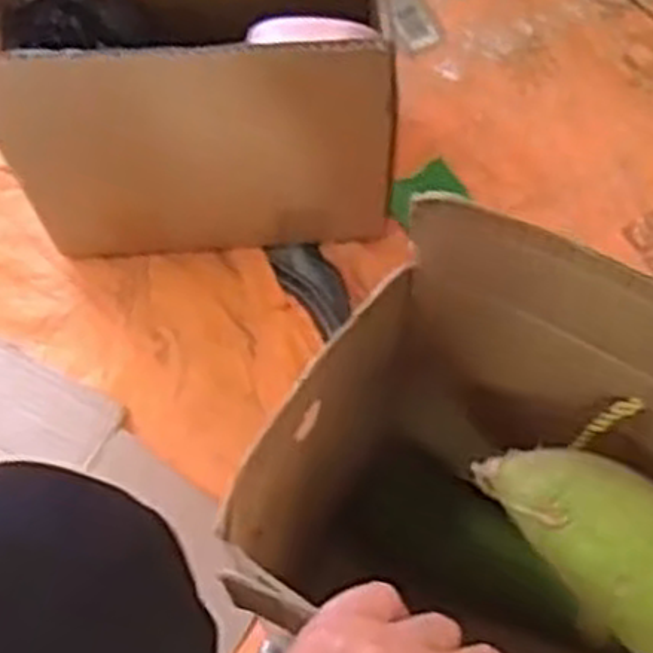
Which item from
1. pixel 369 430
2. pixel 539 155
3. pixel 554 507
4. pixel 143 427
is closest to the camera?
pixel 554 507

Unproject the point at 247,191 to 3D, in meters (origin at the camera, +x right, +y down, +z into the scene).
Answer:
(-0.056, -0.097, 0.799)

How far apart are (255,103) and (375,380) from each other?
0.759 feet

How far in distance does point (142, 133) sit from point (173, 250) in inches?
6.83

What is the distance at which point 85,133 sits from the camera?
715 millimetres

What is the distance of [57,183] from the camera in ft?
2.536

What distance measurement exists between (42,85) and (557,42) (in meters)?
0.499

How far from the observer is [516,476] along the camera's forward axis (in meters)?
0.436

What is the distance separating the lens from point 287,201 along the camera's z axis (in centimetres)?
81.3

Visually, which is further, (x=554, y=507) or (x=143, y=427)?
(x=143, y=427)

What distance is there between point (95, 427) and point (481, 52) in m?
0.460

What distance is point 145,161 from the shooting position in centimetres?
75.2

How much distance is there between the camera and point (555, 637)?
64.2 cm

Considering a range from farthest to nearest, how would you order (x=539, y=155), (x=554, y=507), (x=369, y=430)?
(x=539, y=155) > (x=369, y=430) > (x=554, y=507)

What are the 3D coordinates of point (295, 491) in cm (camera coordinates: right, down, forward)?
(-1.4, 7.6, 51.3)

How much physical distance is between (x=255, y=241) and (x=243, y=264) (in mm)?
24

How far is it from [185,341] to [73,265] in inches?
4.49

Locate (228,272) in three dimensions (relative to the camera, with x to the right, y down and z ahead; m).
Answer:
(-0.076, -0.042, 0.872)

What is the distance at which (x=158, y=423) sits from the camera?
81.0 centimetres

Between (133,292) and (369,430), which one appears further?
(133,292)

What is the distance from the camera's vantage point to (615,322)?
40.8 cm

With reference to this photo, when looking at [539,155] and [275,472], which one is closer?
[275,472]

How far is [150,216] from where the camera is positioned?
0.829 metres
